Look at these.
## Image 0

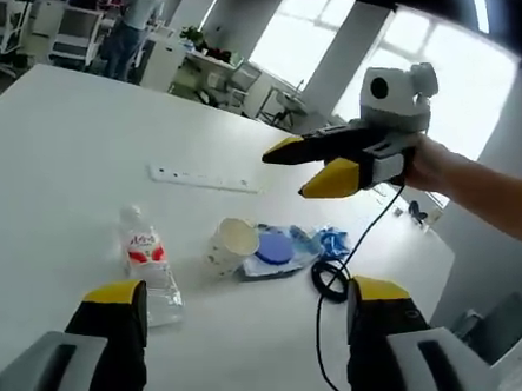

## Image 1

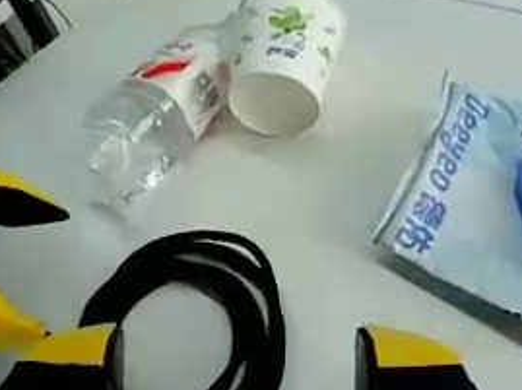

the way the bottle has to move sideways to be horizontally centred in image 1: right.
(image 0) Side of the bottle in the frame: left.
